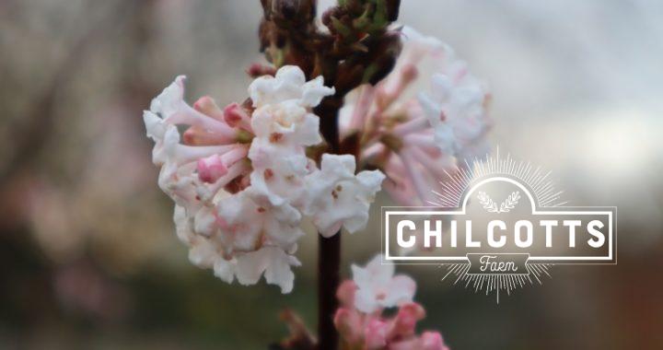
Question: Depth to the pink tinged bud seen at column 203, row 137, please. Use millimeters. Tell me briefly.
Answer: Approximately 169mm.

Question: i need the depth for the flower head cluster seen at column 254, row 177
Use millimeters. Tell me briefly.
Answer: 160mm, roughly.

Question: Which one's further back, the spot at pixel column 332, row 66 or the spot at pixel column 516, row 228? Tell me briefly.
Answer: The spot at pixel column 516, row 228 is more distant.

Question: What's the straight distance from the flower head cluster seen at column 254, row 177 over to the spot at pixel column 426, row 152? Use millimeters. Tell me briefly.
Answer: Just about 38mm.

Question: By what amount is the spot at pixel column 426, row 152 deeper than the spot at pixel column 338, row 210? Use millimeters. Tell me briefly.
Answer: The spot at pixel column 426, row 152 is 25mm farther back.

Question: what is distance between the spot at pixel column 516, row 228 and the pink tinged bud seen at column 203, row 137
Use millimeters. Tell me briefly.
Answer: About 67mm apart.

